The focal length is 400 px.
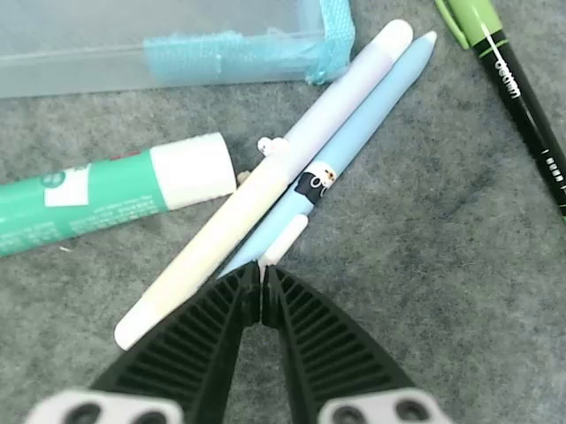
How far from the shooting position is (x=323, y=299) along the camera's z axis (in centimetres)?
10.6

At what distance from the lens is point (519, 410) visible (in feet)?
0.500

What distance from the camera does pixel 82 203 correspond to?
111mm

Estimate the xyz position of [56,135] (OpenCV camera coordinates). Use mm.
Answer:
(-76, -25, 129)

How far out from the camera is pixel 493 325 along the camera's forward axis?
0.153 metres

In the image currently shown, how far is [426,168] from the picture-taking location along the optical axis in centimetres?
15.3

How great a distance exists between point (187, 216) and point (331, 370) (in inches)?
2.92

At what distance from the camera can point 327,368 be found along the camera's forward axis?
84 mm

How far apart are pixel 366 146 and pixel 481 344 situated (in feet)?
0.284

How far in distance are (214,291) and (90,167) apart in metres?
0.051

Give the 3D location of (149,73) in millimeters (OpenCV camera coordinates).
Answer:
(-45, -44, 128)

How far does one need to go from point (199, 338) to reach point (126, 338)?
0.135 feet

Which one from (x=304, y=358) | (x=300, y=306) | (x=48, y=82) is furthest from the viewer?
(x=48, y=82)

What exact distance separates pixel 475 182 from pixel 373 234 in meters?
0.047

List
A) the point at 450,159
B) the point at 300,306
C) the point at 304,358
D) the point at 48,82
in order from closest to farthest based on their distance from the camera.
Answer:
1. the point at 304,358
2. the point at 300,306
3. the point at 48,82
4. the point at 450,159

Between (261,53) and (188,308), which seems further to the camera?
(261,53)

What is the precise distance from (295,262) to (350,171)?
39mm

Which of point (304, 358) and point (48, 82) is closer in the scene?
point (304, 358)

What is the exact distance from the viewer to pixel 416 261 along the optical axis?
149mm

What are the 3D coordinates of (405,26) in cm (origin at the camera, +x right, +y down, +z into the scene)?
(4.1, -6.6, 14.2)

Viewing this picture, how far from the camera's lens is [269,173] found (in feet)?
0.423

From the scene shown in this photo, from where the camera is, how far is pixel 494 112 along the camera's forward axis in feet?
0.524

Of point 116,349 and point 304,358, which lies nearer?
point 304,358
